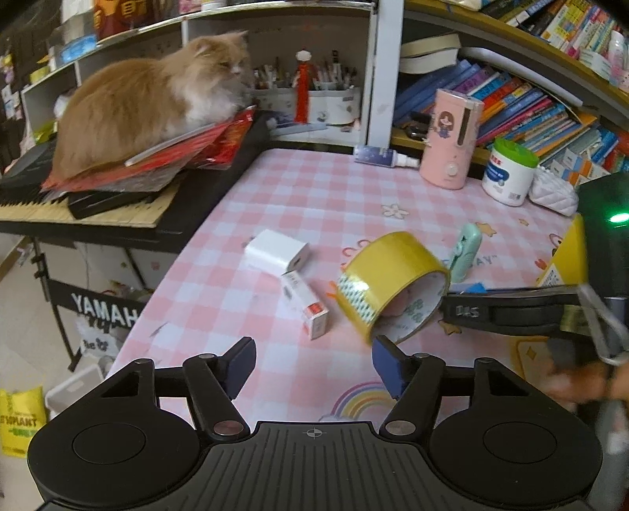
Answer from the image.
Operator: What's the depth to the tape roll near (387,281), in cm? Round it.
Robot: 19
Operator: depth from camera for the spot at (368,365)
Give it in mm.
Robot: 233
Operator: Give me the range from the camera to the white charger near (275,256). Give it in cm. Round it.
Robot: 28
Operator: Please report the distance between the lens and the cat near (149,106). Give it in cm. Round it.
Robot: 38
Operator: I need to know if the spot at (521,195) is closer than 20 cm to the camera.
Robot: No.
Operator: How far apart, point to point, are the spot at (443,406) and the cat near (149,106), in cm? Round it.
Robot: 57
